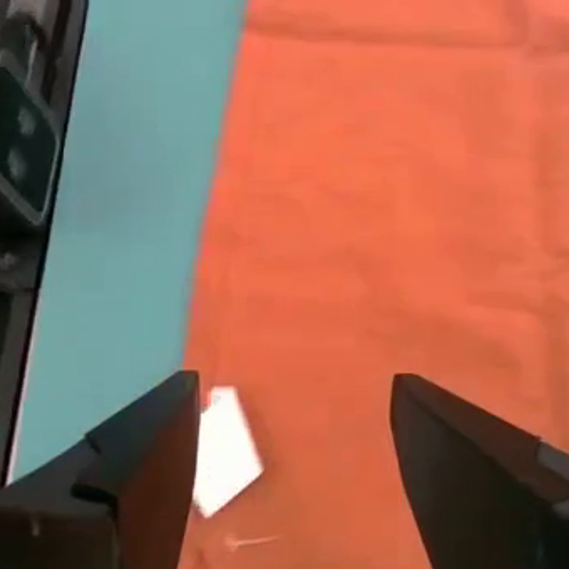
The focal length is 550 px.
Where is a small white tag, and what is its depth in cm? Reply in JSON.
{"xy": [228, 459], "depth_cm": 17.0}
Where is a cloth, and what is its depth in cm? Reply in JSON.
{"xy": [489, 228], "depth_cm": 19.5}
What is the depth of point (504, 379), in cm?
17.5
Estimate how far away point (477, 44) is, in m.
0.226
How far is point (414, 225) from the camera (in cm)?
19.8
